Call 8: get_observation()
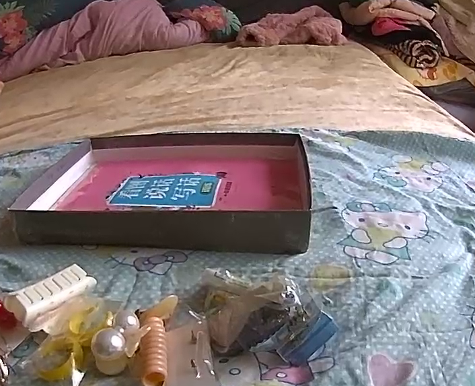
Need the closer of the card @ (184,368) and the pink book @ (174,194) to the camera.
card
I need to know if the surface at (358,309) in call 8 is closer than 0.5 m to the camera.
Yes
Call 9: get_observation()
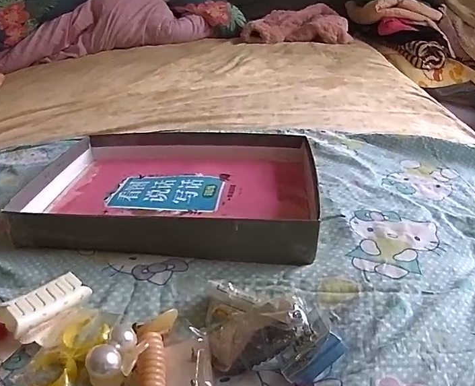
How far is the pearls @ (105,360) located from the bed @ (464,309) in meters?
0.279
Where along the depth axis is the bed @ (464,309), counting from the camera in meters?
0.295
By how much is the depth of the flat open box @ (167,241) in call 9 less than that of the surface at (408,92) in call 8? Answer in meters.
0.593
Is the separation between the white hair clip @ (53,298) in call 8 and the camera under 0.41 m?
Yes
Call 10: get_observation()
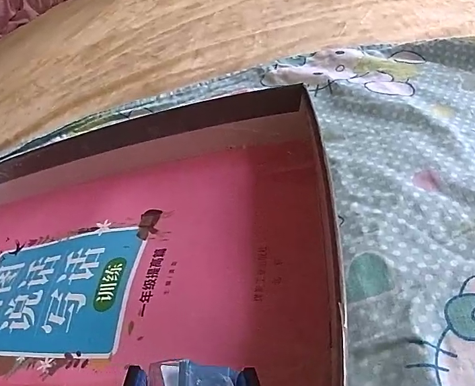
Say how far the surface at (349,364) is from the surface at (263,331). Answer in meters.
0.038
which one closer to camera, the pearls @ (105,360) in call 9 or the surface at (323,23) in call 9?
pearls @ (105,360) in call 9
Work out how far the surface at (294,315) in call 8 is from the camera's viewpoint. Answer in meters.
0.262
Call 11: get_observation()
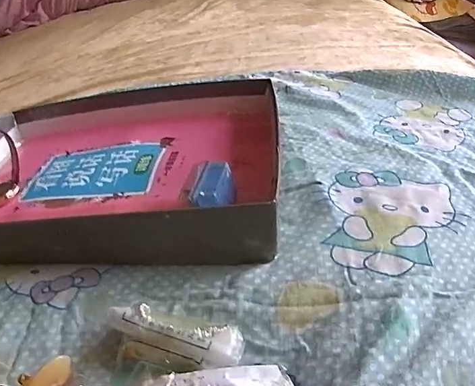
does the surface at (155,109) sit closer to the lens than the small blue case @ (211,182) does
No
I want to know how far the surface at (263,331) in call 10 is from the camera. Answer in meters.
0.159
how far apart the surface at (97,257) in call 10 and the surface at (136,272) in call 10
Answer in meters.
0.031
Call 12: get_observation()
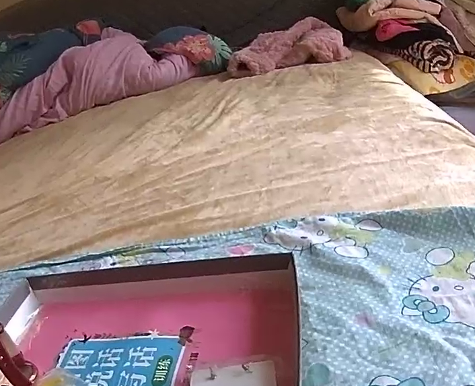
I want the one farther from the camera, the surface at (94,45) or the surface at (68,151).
surface at (94,45)
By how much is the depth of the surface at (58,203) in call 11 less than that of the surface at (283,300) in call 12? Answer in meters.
0.055
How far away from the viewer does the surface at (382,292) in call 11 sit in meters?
0.213
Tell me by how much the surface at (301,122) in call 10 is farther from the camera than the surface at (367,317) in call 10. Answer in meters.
0.096
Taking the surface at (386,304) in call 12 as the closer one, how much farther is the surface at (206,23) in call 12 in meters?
1.481
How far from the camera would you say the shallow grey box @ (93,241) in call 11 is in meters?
0.239
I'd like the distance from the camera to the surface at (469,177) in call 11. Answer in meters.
0.302
